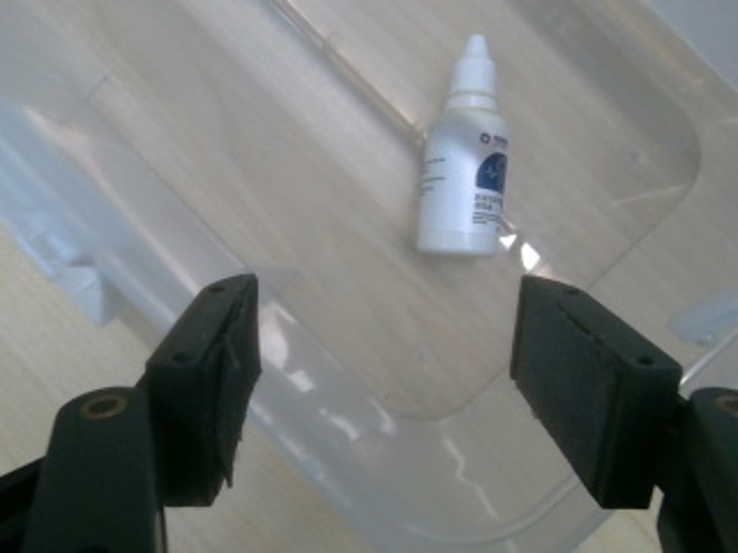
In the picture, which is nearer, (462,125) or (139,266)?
(139,266)

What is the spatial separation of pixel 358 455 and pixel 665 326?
14.2 cm

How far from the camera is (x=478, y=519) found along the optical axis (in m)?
0.221

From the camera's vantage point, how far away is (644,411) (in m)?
0.073

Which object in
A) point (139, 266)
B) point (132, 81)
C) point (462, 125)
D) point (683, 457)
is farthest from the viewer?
point (132, 81)

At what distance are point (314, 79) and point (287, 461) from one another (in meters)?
0.168

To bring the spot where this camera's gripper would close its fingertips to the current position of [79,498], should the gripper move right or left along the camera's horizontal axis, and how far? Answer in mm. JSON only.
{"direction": "left", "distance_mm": 32}

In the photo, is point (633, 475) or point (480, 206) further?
point (480, 206)

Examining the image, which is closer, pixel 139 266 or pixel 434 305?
pixel 139 266

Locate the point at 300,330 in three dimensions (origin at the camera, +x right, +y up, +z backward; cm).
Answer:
(-3.0, -2.4, -21.8)

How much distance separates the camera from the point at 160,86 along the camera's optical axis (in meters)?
0.215

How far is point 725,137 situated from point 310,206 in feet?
0.577

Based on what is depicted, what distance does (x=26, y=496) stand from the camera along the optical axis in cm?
6.1

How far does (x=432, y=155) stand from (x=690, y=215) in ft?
0.379

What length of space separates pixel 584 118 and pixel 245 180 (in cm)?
14.6

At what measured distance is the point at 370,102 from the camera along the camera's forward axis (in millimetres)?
215

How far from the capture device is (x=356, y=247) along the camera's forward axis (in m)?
0.217

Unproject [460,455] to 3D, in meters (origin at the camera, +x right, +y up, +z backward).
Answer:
(0.039, -0.078, -0.220)

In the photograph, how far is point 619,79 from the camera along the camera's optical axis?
215mm

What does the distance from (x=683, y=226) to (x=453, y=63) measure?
11.9 cm

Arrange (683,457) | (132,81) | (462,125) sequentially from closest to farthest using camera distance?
1. (683,457)
2. (462,125)
3. (132,81)

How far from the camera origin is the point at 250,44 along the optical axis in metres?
0.214

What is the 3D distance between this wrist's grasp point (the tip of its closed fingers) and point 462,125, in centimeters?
9.9

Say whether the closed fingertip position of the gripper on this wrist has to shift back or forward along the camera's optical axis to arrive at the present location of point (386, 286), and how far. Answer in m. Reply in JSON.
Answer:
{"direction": "forward", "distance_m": 0.105}

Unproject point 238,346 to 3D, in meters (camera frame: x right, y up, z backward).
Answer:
(-0.023, -0.012, -0.087)

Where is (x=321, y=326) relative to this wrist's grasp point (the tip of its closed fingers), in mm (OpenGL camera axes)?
(-23, -15, -105)

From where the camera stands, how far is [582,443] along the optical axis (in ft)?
0.265
